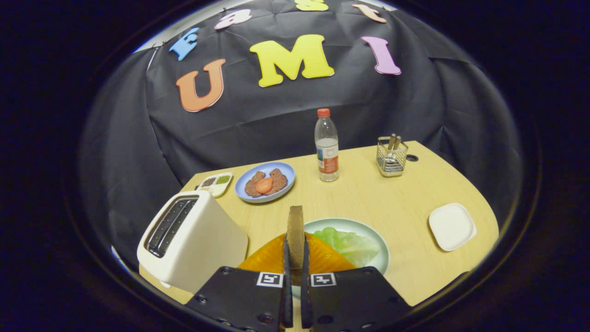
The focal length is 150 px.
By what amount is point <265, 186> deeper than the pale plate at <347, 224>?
Depth-wise, point <265, 186> exceeds the pale plate at <347, 224> by 17.6 centimetres.
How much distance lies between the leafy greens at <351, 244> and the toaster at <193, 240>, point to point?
The distance separating the leafy greens at <351, 244> and the toaster at <193, 240> is roughly 24.6 centimetres.
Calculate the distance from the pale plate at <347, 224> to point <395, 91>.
The real-world distance between the pale plate at <347, 224> and point <395, 91> is approximately 78.3 centimetres.
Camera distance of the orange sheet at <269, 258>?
Measured from the camera, the orange sheet at <269, 258> is 8.8 centimetres away.
